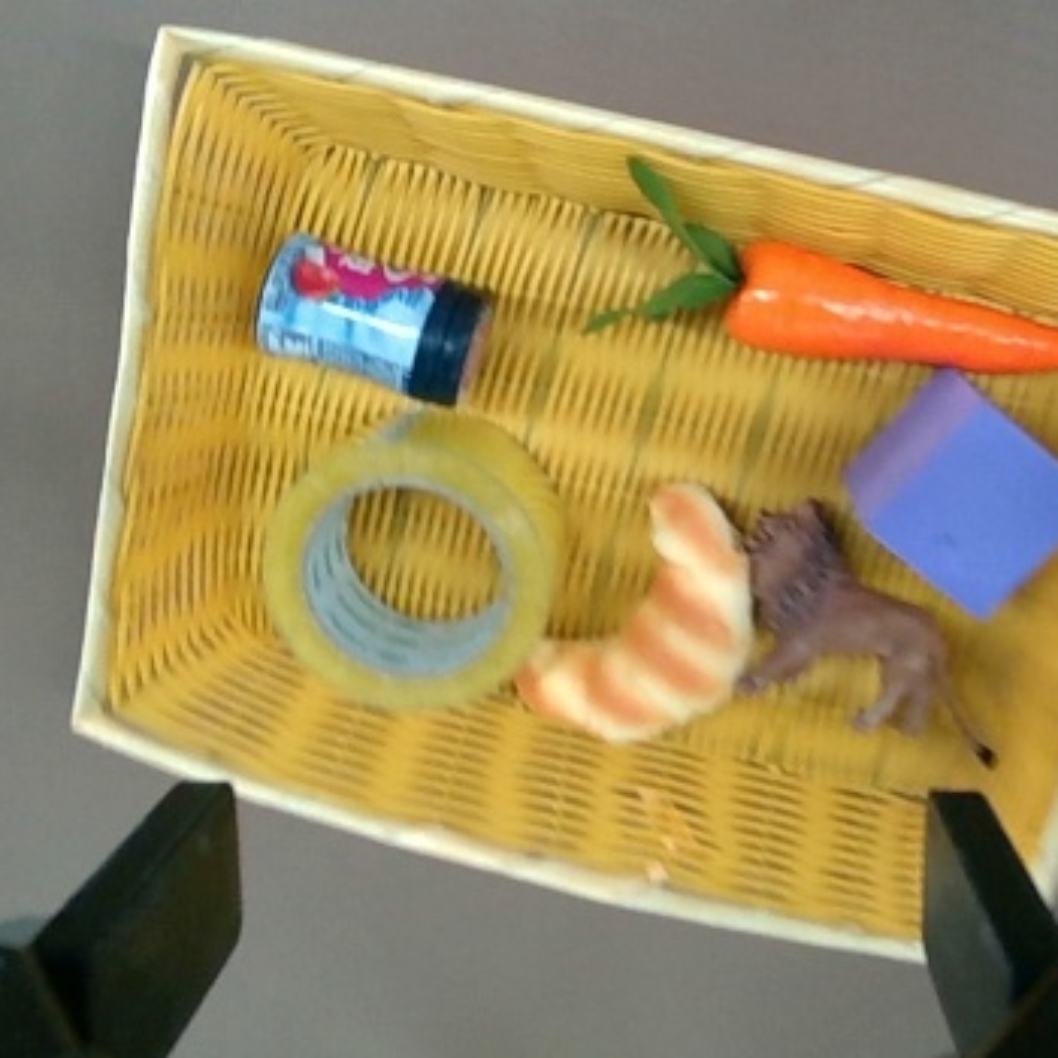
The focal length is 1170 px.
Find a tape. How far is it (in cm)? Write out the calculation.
Location: (382, 657)
Edges: (295, 650), (549, 480)
Apparent size = √((549 - 295)² + (650 - 480)²) = 306 px
Real size ≈ 11.8 cm
Depth = focal length · real size / apparent size = 1170 · 11.8 / 306 = 45.1 cm
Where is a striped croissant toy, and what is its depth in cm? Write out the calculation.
Location: (666, 672)
Edges: (590, 729), (736, 536)
Apparent size = √((736 - 590)² + (729 - 536)²) = 242 px
Real size ≈ 10.0 cm
Depth = focal length · real size / apparent size = 1170 · 10.0 / 242 = 48.3 cm
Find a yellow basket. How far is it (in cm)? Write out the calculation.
Location: (766, 817)
Edges: (559, 888), (721, 140)
Apparent size = √((721 - 559)² + (888 - 140)²) = 765 px
Real size ≈ 29.1 cm
Depth = focal length · real size / apparent size = 1170 · 29.1 / 765 = 44.5 cm
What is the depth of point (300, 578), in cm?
44.8
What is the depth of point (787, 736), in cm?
49.9
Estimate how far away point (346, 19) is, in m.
0.453
